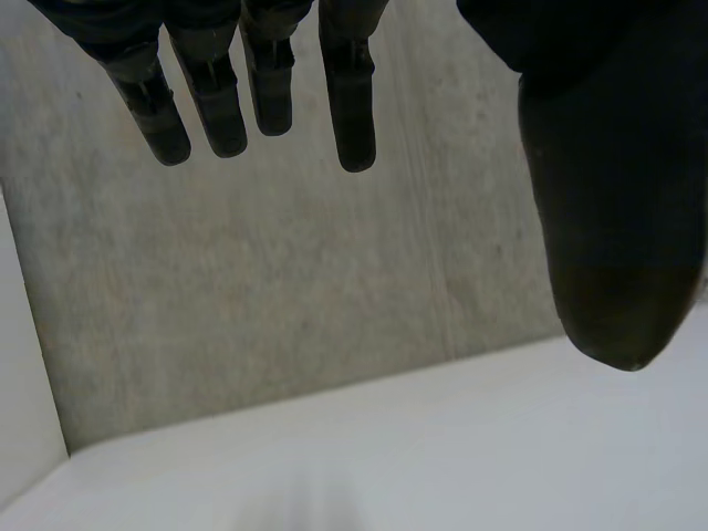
(1) What's the spatial distance between the spot at pixel (529, 215) and the spot at pixel (180, 357)? I need it in inches.
Solution: Approximately 21.8 in.
(2) Can you tell me which is farther away, the spot at pixel (7, 118) or the spot at pixel (467, 495)?
Solution: Looks like the spot at pixel (7, 118).
(3) Is the spot at pixel (180, 357) out past 50 in from the camera? True or false?
Solution: false
(4) I want to know how far the spot at pixel (100, 365) is from the spot at pixel (362, 383). I need it in inches.
Solution: Somewhere around 14.7 in.
